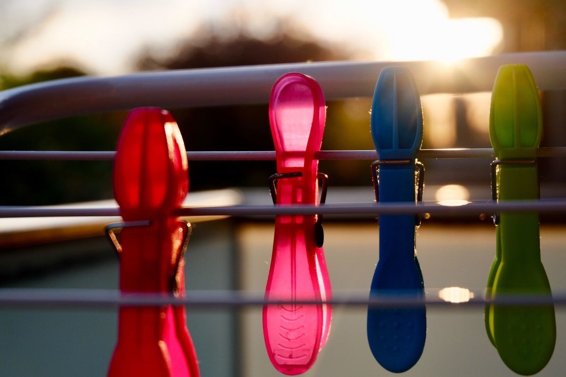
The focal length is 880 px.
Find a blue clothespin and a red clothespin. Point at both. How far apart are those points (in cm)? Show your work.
Blue clothespin: pixel (396, 230), depth: about 23.3 cm
Red clothespin: pixel (297, 231), depth: about 23.9 cm
Offset in the image plane: about 2.6 cm
Depth offset = 23.9 - 23.3 = 0.6 cm
Total distance = sqrt(offset in the image plane^2 + depth offset^2) = sqrt(2.6^2 + 0.6^2) = 2.7 cm
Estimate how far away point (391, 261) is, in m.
0.231
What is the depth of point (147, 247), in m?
0.223
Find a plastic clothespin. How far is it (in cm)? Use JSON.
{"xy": [517, 229], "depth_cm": 23.3}
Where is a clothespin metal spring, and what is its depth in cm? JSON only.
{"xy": [147, 223], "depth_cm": 22.2}
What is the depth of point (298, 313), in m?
0.237
